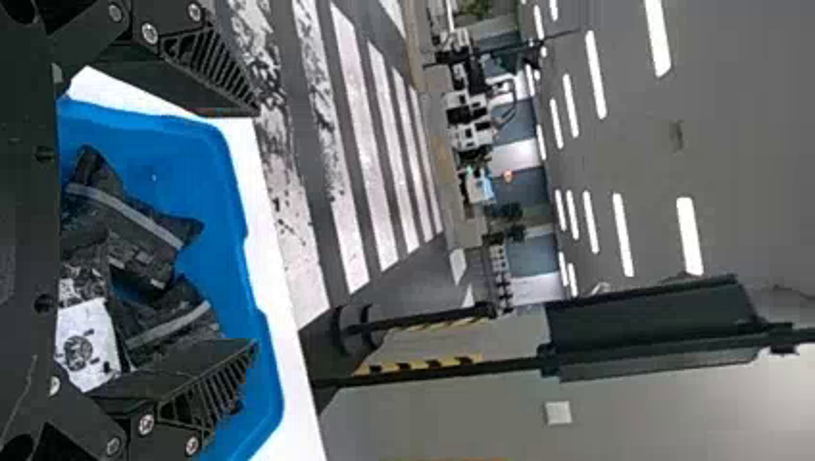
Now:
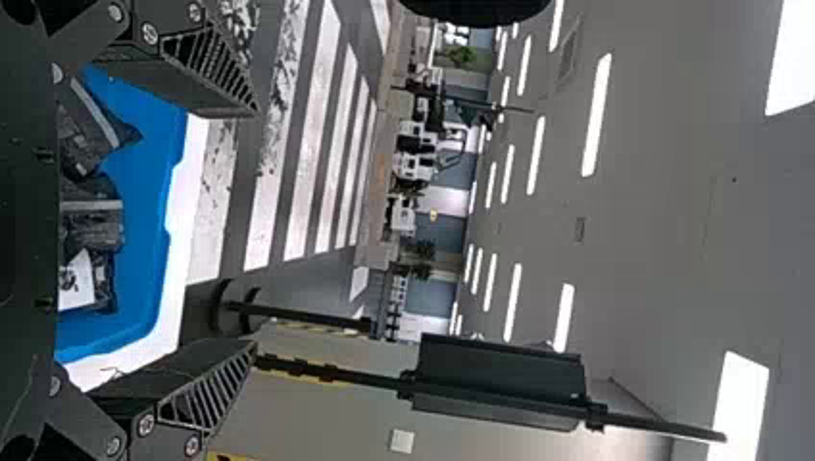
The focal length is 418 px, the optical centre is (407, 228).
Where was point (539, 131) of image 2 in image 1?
[590, 47]
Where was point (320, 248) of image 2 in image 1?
[411, 246]
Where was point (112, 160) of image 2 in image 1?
[182, 260]
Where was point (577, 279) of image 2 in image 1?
[692, 189]
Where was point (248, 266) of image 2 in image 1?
[353, 287]
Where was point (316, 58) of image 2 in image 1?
[343, 68]
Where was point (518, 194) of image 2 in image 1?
[589, 122]
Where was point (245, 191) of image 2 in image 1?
[324, 219]
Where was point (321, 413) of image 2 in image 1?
[469, 406]
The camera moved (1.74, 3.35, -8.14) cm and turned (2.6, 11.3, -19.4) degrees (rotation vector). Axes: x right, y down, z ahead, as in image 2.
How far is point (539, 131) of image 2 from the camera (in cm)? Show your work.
In image 1: (590, 47)
Lens distortion: small
With the camera's turn undone = (590, 47) rotated by (-2.6, -11.3, 19.4) degrees = (539, 132)
Parallax in y = 132 - 131 = 1 px, too small to triangulate
Estimated depth ≈ 682.1 cm
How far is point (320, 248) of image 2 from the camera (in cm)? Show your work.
In image 1: (411, 246)
Lens distortion: small
With the camera's turn undone = (411, 246) rotated by (-2.6, -11.3, 19.4) degrees = (319, 252)
Parallax in y = 252 - 248 = 4 px, too small to triangulate
Estimated depth ≈ 452.0 cm
